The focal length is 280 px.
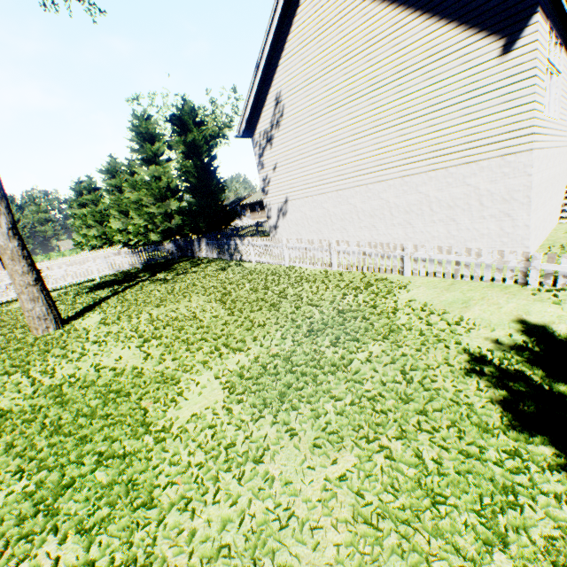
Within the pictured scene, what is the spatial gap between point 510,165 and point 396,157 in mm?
2982

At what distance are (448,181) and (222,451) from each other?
866 centimetres

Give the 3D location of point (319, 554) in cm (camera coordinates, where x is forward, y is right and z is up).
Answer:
(218, 28, -208)

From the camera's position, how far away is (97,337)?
287 inches

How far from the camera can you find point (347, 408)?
3.51 m

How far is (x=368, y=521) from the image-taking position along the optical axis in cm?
231

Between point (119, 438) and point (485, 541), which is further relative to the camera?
point (119, 438)

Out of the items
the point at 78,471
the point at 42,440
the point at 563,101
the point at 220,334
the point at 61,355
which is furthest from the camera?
the point at 563,101

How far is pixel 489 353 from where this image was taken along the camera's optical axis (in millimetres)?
4195

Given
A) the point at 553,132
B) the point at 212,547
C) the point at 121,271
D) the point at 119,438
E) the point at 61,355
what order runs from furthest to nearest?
the point at 121,271, the point at 553,132, the point at 61,355, the point at 119,438, the point at 212,547

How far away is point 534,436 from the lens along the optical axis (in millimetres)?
2814

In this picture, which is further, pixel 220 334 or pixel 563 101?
pixel 563 101

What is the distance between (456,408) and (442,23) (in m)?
9.04

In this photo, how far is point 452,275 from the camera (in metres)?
7.11

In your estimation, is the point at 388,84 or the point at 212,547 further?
the point at 388,84

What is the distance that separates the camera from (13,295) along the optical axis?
1577 cm

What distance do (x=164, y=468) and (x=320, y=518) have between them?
1.76 meters

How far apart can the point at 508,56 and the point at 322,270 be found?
277 inches

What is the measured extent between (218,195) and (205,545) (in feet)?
81.1

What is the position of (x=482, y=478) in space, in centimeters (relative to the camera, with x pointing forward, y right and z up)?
(253, 177, -174)

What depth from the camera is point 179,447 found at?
3.33 m

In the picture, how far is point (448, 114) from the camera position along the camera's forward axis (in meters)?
7.55

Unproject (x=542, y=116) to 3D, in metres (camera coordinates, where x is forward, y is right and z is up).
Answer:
(7.10, 6.49, 4.18)
